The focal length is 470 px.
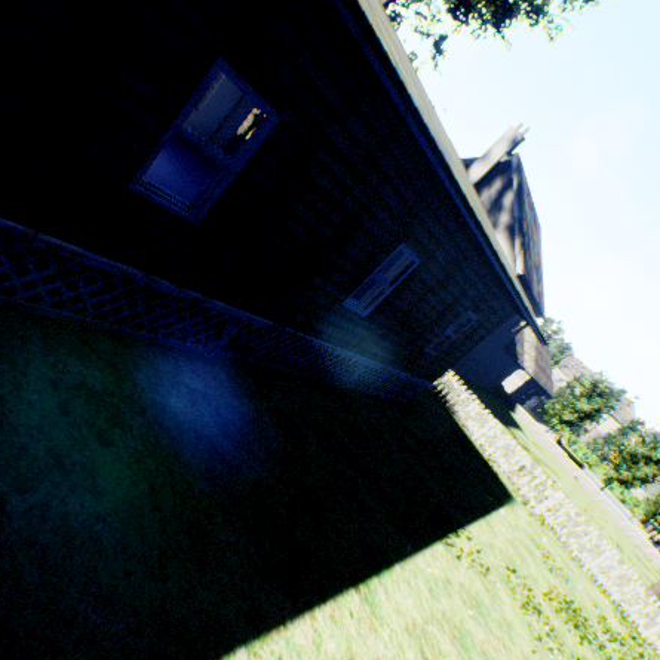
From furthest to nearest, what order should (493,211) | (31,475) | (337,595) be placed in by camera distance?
1. (493,211)
2. (337,595)
3. (31,475)

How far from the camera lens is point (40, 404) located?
14.8 ft

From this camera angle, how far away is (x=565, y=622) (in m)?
11.6

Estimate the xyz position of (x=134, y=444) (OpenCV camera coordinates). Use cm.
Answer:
(-223, 130, 510)

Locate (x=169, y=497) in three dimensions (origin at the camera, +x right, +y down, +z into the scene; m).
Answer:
(-1.75, 1.83, 4.90)

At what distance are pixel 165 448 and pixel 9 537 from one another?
2.18 meters

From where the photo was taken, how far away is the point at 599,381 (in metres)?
45.4

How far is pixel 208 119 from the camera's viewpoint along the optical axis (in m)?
16.1

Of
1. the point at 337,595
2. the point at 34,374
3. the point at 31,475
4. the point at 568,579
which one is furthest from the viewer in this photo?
the point at 568,579

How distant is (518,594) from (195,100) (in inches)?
459

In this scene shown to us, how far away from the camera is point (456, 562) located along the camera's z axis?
31.0ft

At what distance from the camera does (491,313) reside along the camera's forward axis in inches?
572

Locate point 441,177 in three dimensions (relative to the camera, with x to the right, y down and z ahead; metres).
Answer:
(1.30, -1.81, 6.04)

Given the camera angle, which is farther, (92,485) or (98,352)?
(98,352)

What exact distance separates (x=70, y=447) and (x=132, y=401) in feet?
4.20

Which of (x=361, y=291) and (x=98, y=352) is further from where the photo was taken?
(x=361, y=291)

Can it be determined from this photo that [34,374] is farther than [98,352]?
No

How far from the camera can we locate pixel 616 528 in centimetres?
3766

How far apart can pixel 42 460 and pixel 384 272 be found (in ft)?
49.4

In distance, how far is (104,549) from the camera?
152 inches

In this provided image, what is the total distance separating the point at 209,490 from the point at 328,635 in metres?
2.14

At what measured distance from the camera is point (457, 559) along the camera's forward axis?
9606 mm

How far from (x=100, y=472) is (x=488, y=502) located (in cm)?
1331
